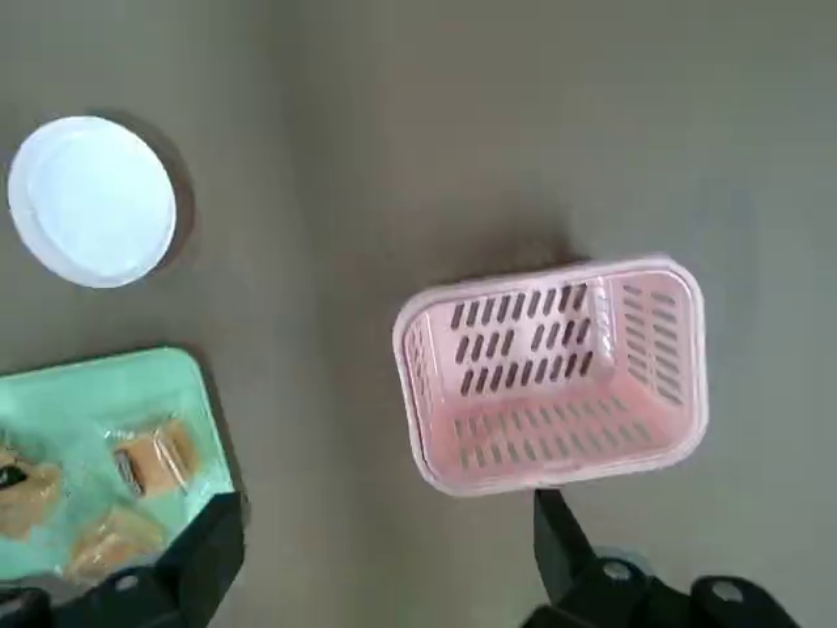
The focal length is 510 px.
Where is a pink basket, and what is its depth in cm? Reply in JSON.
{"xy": [551, 378], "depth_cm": 61.3}
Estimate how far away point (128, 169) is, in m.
0.561
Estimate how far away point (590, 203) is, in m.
0.570
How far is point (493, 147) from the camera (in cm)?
55.8
